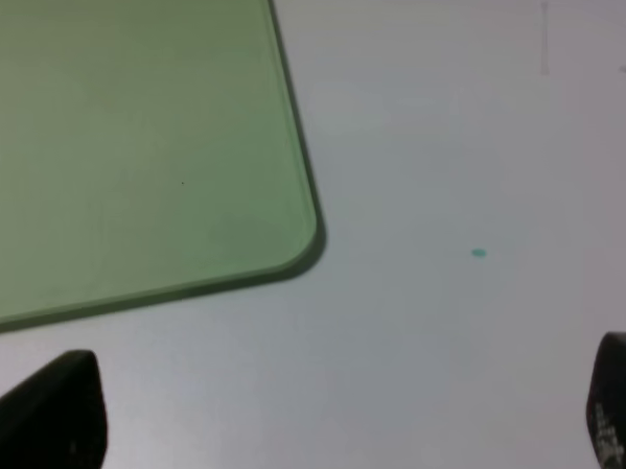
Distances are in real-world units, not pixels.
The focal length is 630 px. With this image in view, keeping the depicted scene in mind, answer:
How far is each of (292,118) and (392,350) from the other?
7.29 inches

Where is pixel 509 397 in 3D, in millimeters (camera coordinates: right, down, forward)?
(108, 90, 353)

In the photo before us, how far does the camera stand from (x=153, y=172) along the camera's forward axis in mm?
445

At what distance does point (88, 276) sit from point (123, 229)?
0.125 feet

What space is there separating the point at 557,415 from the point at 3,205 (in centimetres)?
37.3

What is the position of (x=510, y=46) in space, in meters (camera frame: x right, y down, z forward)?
(0.153, -0.146, 0.495)

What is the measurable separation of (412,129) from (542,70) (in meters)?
0.11

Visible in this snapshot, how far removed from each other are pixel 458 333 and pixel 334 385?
0.258ft

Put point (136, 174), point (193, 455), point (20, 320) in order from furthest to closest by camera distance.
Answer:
point (136, 174) > point (20, 320) > point (193, 455)

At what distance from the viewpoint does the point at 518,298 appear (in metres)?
0.38

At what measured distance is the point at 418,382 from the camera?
360 millimetres

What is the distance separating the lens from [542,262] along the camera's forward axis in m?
0.40

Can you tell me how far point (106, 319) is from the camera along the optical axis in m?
0.39

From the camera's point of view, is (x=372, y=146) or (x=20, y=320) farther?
(x=372, y=146)

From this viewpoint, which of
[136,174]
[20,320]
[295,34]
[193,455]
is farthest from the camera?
[295,34]

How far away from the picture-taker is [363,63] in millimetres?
494

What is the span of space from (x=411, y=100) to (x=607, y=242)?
16.8 cm

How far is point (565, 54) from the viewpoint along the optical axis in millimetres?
487

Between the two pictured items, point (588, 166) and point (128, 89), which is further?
point (128, 89)

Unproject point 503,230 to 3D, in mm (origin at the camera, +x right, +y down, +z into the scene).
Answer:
(122, -3, 409)

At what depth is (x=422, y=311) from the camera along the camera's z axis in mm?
382

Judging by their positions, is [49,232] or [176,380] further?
[49,232]

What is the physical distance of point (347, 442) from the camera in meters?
0.34
